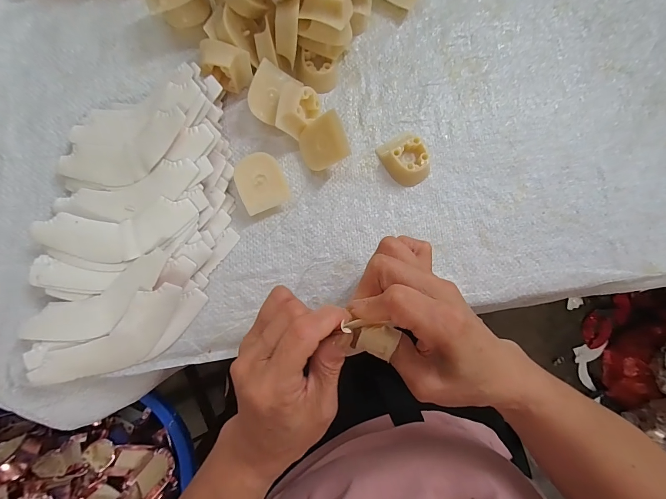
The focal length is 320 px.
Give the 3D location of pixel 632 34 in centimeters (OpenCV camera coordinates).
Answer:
(30.9, -22.1, 33.1)

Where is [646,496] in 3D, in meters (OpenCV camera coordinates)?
(0.197, 0.155, 0.202)

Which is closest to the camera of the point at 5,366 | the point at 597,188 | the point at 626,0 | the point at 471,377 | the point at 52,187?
the point at 471,377

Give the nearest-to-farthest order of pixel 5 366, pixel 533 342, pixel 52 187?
pixel 5 366
pixel 52 187
pixel 533 342

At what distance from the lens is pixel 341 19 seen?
253 mm

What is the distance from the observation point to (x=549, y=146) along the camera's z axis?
307 millimetres

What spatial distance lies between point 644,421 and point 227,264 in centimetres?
121.4

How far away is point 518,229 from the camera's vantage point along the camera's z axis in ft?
0.966

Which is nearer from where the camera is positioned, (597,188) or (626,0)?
(597,188)

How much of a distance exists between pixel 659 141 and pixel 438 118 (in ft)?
0.731

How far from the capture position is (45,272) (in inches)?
9.41

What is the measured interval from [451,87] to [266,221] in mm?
218

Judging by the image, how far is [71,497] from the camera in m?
0.342

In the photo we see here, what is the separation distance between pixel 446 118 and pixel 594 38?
0.184 meters

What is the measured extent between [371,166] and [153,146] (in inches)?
7.04

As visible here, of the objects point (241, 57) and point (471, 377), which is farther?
point (241, 57)

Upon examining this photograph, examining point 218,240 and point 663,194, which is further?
point 663,194

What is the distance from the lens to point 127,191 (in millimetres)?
253

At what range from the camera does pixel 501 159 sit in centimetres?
30.4

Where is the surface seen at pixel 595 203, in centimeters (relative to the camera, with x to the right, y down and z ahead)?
(24.6, -4.3, 30.2)

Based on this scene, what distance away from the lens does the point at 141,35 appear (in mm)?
289

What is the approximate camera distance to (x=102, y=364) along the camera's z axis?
0.798ft

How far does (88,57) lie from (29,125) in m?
0.079
